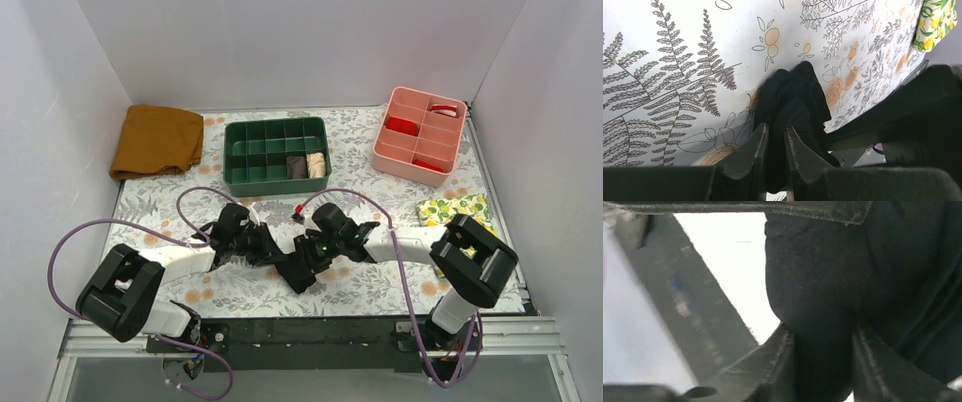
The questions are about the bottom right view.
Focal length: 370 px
Prompt: The gripper must shift which way to line up with the underwear at (930, 257), left or right?
a. right b. left
Response: a

Prompt: The underwear at (930, 257) is how far from the camera?
a. 7 in b. 5 in
Response: b

